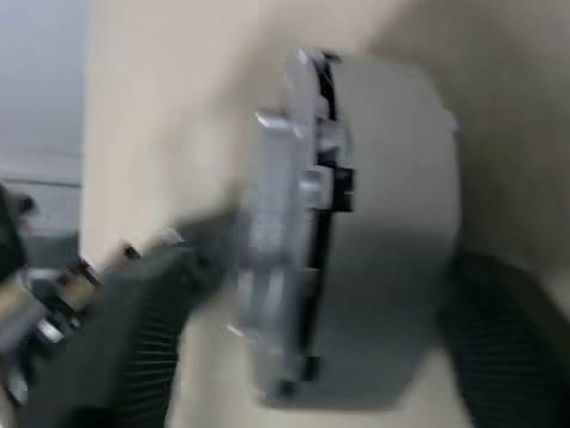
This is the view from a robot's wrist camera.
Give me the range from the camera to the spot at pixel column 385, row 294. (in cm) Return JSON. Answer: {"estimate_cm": 8.7}
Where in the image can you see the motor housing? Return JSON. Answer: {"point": [394, 229]}
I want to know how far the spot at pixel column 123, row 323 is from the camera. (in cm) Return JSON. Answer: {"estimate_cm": 6.9}
